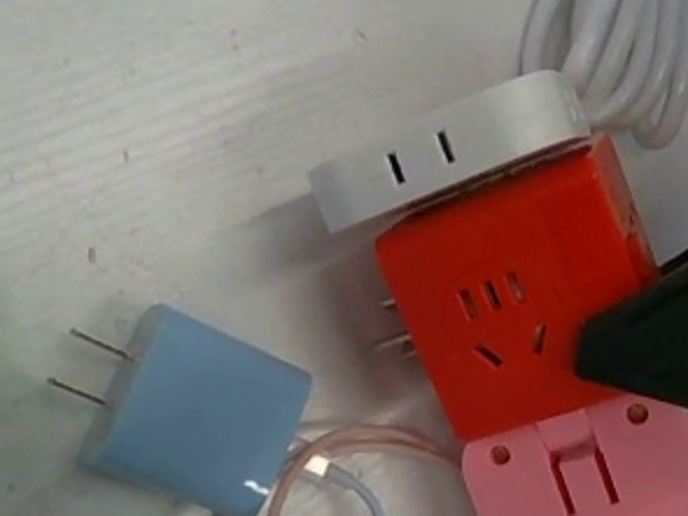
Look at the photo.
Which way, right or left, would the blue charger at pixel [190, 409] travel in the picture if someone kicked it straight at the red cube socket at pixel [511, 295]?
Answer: Right.
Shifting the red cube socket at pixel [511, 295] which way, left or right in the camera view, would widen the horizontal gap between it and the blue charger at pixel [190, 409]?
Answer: Right.
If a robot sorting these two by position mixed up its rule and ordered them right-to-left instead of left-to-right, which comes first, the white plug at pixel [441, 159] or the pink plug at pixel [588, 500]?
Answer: The pink plug.
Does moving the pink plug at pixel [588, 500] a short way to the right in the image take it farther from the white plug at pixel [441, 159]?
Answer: Yes.
